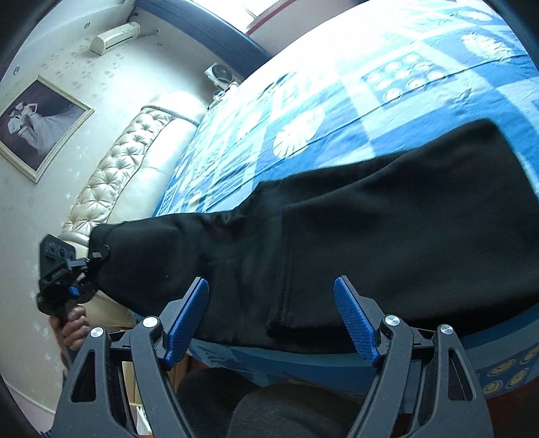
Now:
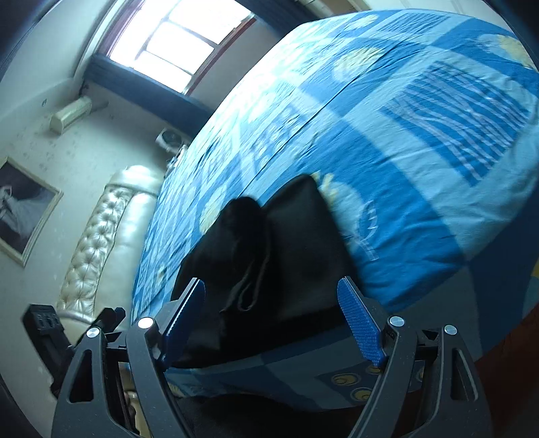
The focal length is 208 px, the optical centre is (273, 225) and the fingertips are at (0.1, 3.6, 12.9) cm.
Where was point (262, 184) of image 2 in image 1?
[399, 115]
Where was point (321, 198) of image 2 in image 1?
[513, 153]
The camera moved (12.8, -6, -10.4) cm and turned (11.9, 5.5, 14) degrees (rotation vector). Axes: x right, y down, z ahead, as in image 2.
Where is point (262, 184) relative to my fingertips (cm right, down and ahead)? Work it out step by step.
Same point in image 1: (399, 115)
Lens distortion: too large to triangulate
Depth by eye ≈ 35.7 cm
Right of the camera = (x − centre x) × depth / focal length = (262 − 273) × 35.7 / 208 = -1.9 cm
Down from the camera = (y − centre y) × depth / focal length = (184 − 225) × 35.7 / 208 = -7.0 cm
Offset = (right, down, depth) − fingertips = (-1.9, -7.0, 35.7) − (0.1, 3.6, 12.9) = (-2.0, -10.6, 22.8) cm
Between the fingers? no
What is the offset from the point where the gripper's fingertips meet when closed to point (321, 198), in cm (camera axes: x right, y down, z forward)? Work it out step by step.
Same point in image 1: (513, 153)
Lens distortion: too large to triangulate
Depth by eye ≈ 21.0 cm
Right of the camera ≈ 5.0 cm
Down from the camera ≈ -2.8 cm
Offset = (right, down, depth) − fingertips = (5.0, -2.8, 21.0) − (0.1, 3.6, 12.9) = (4.9, -6.4, 8.1) cm
Between the fingers? no
